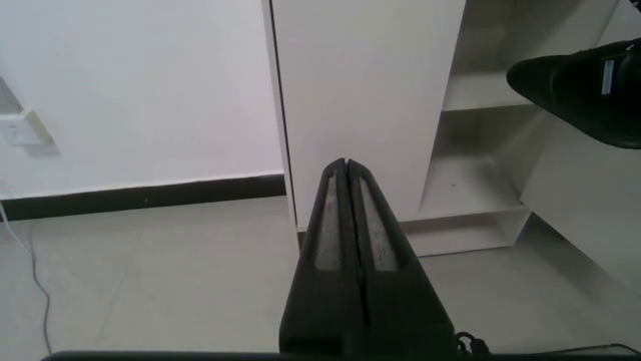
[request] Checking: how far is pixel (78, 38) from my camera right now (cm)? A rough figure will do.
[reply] About 56 cm.
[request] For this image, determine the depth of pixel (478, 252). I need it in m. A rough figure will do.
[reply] 0.68 m.
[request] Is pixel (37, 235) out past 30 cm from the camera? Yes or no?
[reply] Yes.
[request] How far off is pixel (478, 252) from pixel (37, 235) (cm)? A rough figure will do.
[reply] 98 cm or so.
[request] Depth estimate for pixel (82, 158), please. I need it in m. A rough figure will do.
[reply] Depth: 0.69 m.
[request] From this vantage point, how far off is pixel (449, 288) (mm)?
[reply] About 623 mm from the camera.
